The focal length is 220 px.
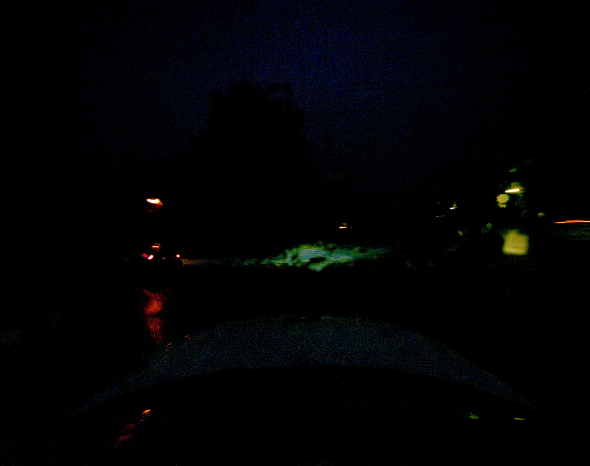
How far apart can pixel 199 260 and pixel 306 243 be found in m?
8.92

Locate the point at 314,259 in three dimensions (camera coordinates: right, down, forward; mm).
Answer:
(861, 1523, 12264)

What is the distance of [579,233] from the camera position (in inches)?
647

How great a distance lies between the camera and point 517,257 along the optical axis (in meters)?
9.14

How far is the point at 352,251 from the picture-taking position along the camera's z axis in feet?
46.7

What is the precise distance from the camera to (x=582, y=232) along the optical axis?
16.4 metres

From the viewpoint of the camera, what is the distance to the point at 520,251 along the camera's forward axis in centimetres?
1086

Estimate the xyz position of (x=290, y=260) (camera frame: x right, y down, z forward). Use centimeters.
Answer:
(-49, 162, 1278)

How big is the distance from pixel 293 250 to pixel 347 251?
4.08 meters

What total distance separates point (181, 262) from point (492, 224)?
5875 centimetres

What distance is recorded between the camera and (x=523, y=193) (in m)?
39.0

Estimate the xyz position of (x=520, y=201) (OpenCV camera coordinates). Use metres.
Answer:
(39.50, -5.24, 39.37)

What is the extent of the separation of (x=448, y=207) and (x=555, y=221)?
17629mm

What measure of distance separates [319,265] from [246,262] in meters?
4.91

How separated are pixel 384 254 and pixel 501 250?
222 inches

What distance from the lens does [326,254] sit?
14160 millimetres

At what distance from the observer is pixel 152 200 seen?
22.9 m

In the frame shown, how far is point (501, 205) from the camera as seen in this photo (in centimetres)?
4876
